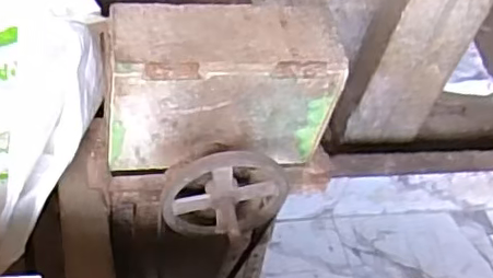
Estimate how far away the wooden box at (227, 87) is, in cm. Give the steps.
Opposite edges: (110, 84), (345, 84)
Real size: about 37.7 cm
Size in pixels = 345 - 110 = 235 px
Focal length: about 650 px
Depth = focal length * real size / size in pixels = 650 * 37.7 / 235 = 104.3 cm
